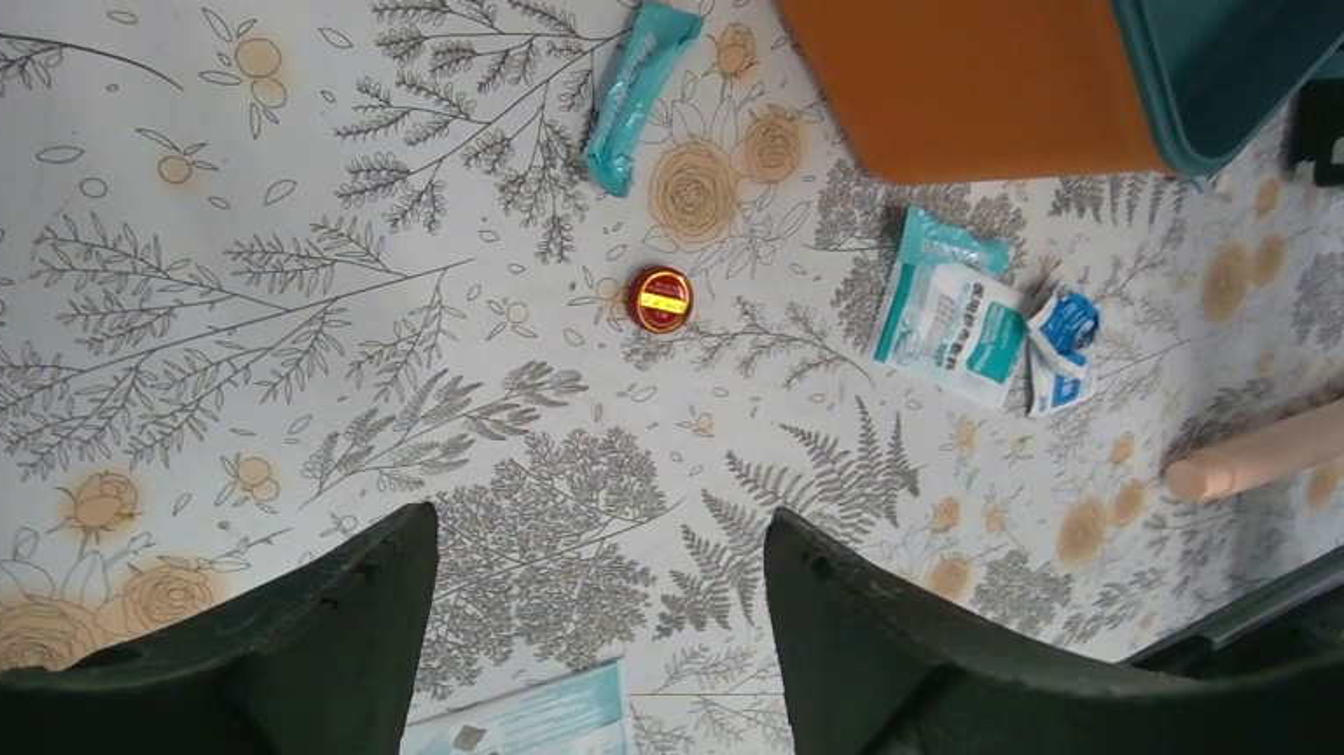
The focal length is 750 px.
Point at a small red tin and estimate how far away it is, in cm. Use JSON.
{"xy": [661, 297], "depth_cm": 29.1}
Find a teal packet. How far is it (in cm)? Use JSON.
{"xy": [642, 69], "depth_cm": 26.8}
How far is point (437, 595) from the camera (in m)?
0.290
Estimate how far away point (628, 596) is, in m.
0.325
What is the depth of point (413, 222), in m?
0.256
